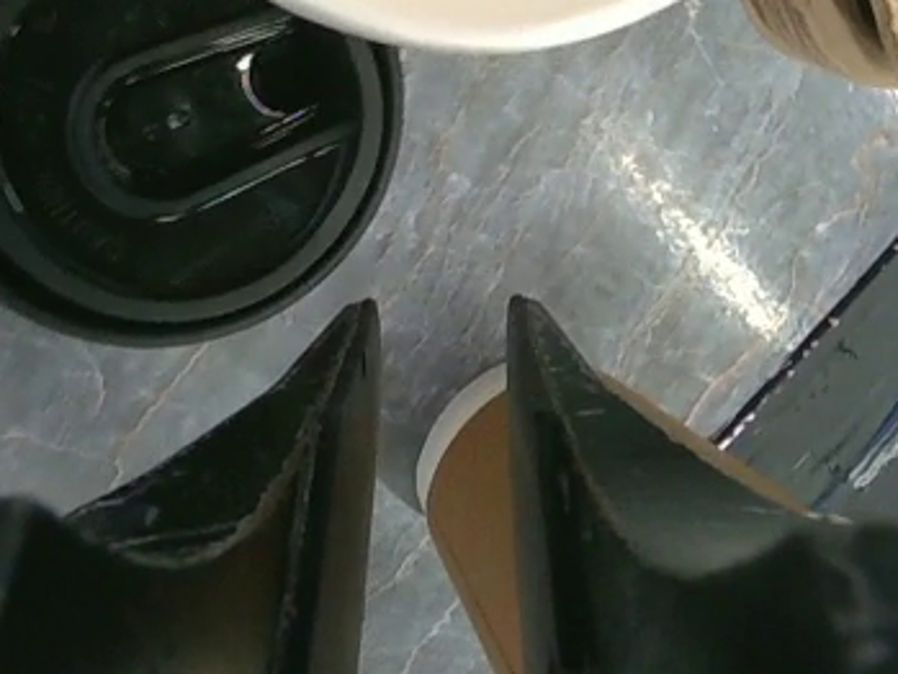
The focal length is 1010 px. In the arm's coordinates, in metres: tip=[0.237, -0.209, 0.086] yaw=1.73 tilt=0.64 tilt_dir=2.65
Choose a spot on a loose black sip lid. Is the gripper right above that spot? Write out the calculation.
Loose black sip lid: at (147, 124)
Going straight down, the gripper lands at: (334, 202)
Error right in the image ~ -0.032 m
Error up in the image ~ 0.018 m
Image right, in the arm's axes = (cos(yaw), sin(yaw)) = (cos(1.73), sin(1.73)) = (-0.159, 0.987)
Image up, in the arm's axes = (-sin(yaw), cos(yaw)) = (-0.987, -0.159)
Move = error right * image right + error up * image up = -0.032 * (-0.159, 0.987) + 0.018 * (-0.987, -0.159) = (-0.013, -0.034) m
New position = tip + move = (0.237, -0.209) + (-0.013, -0.034) = (0.224, -0.243) m
Length of the move = sqrt((-0.013)**2 + (-0.034)**2) = 0.036 m
Lined up (within 0.02 m)? 0.036 >= 0.02, so no
